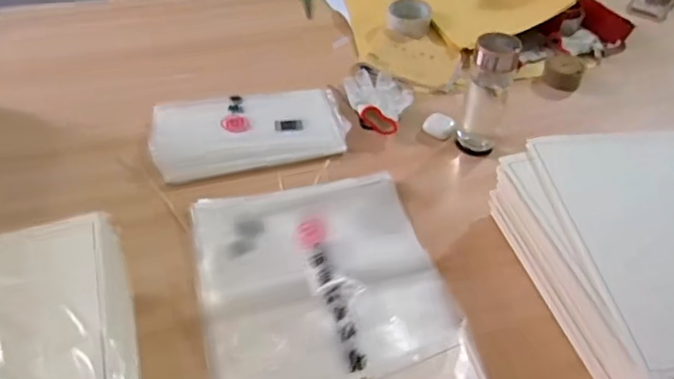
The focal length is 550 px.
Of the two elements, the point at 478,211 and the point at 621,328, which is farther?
the point at 478,211

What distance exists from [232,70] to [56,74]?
1.116 ft

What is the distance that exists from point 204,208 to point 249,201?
0.211 ft

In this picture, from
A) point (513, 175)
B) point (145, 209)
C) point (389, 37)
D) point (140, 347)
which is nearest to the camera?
point (140, 347)

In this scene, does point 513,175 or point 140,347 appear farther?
point 513,175

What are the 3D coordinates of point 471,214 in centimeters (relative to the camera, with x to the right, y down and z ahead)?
(20.0, 3.7, 81.8)

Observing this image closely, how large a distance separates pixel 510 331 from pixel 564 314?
0.235 feet

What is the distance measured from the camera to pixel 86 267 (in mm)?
546

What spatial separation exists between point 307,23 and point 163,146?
1.613 feet

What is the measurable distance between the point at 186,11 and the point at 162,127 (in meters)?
0.456

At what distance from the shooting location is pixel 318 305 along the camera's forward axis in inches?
24.98

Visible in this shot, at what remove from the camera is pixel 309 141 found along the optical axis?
35.77 inches

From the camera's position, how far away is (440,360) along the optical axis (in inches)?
22.54

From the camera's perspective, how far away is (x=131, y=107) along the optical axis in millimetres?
1120

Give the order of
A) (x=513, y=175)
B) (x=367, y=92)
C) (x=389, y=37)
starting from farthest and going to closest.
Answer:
(x=389, y=37) > (x=367, y=92) > (x=513, y=175)

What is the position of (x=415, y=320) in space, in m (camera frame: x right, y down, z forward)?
(0.087, 0.145, 0.607)

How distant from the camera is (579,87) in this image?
41.11 inches

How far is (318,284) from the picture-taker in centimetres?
66.3

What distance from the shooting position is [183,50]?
3.948ft

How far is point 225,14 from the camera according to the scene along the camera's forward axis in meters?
1.243

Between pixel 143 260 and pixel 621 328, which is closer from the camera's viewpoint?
pixel 621 328

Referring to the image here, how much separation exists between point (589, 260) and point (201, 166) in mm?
569

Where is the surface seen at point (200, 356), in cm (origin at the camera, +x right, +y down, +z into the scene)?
(-16.1, 19.7, 65.0)
